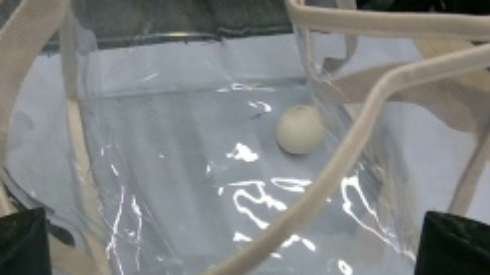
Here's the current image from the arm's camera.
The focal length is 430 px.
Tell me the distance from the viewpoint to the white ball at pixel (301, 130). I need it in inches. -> 14.7 inches.
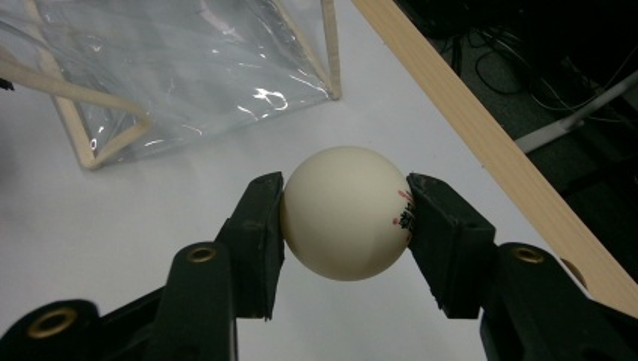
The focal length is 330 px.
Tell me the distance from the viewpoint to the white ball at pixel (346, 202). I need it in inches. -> 3.3 inches.
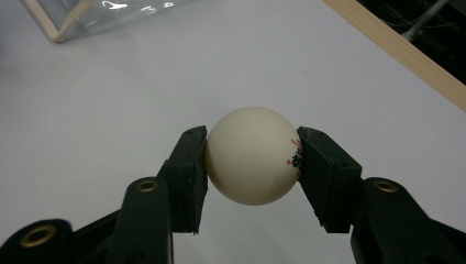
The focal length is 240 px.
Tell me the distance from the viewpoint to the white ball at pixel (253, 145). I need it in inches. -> 3.3 inches.
